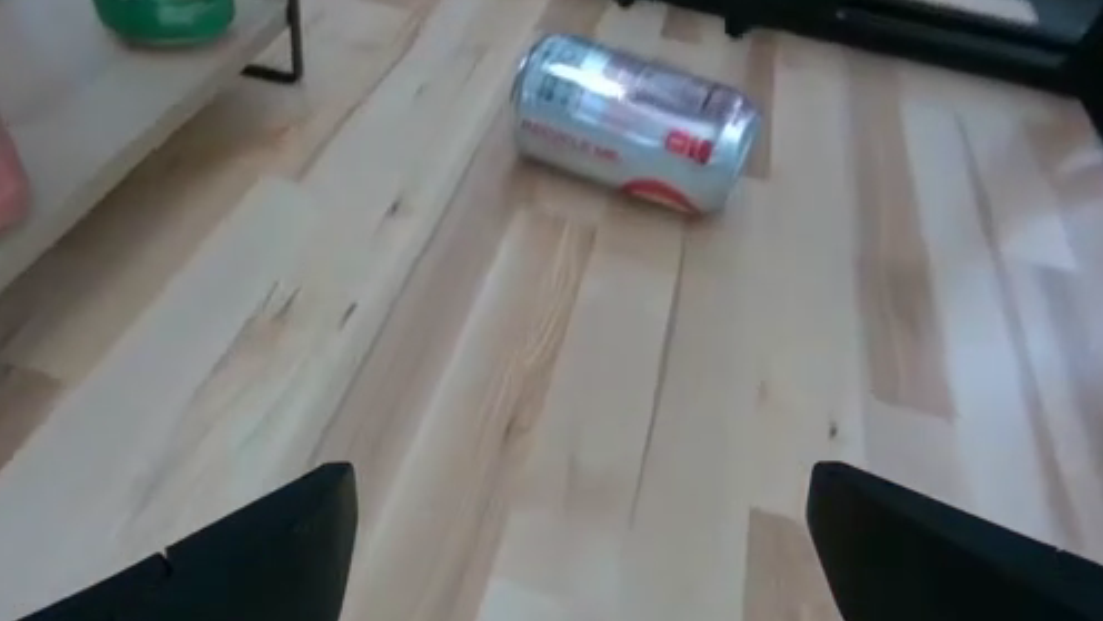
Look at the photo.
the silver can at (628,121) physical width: 6.4 cm
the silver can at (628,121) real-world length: 12.2 cm
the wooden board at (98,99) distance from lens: 32.0 cm
